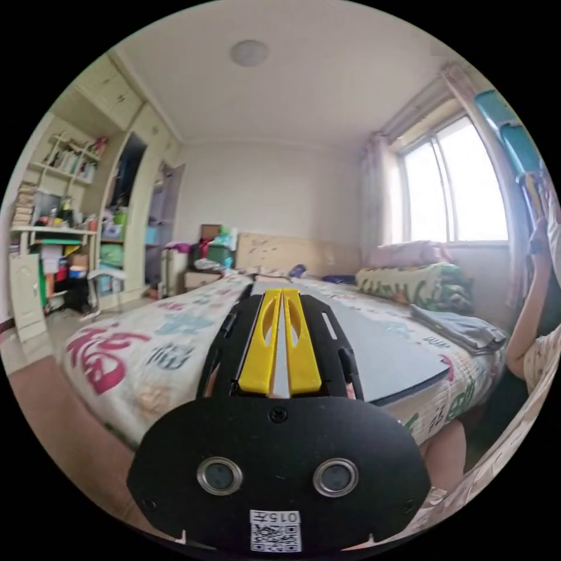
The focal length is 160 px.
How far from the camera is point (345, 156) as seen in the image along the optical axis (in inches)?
117.58

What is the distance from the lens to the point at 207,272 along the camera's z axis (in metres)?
2.434

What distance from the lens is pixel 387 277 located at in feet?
4.934

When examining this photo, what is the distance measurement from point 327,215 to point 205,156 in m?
3.018

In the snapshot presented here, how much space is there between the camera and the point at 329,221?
321.3 cm

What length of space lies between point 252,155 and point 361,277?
3309 millimetres

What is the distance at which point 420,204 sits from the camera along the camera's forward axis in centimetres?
191.2

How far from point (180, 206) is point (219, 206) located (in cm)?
87.4

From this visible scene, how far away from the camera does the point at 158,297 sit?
2.551 m

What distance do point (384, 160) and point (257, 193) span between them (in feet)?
8.299

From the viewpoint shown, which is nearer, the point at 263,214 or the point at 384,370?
the point at 384,370

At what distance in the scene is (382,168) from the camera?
2.170 metres

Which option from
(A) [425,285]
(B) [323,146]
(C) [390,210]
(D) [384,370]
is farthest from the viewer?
(B) [323,146]

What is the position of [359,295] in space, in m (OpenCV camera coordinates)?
(0.800, 0.097, 1.646)

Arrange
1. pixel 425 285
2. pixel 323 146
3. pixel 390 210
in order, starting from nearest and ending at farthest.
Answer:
1. pixel 425 285
2. pixel 390 210
3. pixel 323 146

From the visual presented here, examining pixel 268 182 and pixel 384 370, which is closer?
pixel 384 370

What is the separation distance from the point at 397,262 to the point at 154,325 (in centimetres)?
201.7

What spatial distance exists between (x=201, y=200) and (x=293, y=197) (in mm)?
1892

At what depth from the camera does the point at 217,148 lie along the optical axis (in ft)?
8.848

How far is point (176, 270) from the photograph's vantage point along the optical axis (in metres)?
2.538

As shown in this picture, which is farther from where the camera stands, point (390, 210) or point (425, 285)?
point (390, 210)

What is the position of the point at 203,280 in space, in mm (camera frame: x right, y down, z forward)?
(-1246, -94, 2359)

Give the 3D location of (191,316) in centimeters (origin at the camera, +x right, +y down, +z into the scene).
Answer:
(-39.6, 12.8, 62.9)
